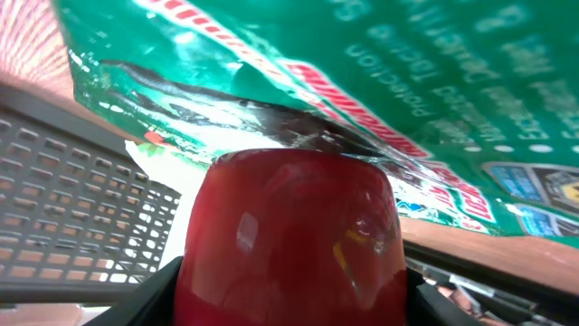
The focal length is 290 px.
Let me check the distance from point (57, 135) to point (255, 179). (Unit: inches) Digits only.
19
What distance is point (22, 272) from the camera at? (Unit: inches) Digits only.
16
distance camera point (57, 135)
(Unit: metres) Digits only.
0.43
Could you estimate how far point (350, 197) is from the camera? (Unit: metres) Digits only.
0.07
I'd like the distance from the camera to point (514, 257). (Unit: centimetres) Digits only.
20
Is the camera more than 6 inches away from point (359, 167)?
no
